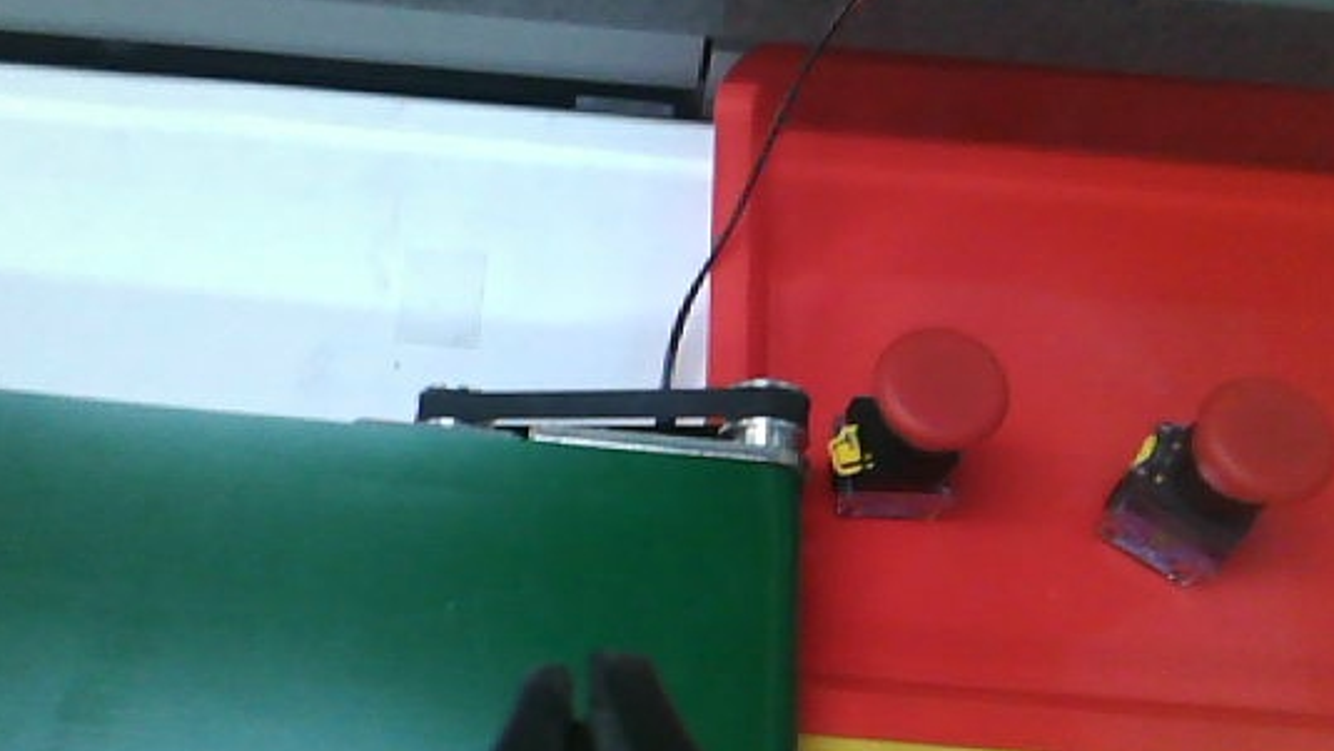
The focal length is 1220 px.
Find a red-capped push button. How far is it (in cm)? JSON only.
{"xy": [941, 385], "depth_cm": 34.5}
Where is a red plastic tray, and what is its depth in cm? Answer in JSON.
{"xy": [1150, 240], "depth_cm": 45.6}
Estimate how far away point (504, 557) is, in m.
0.329
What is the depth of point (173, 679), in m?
0.315
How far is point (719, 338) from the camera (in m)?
0.402
